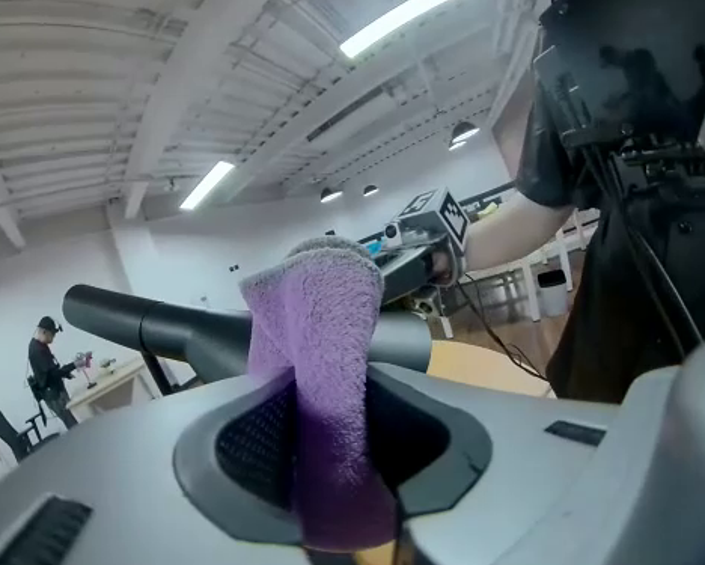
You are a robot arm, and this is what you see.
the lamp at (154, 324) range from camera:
0.5 feet.
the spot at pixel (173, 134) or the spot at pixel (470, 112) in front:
The spot at pixel (173, 134).
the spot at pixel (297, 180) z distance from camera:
14.6 feet.
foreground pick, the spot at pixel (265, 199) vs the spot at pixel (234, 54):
The spot at pixel (234, 54).
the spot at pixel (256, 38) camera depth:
3.6 feet.
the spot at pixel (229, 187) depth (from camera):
11.1 feet.
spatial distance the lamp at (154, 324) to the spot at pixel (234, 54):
7.5 feet.
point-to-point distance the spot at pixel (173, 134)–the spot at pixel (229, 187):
5.7 feet.
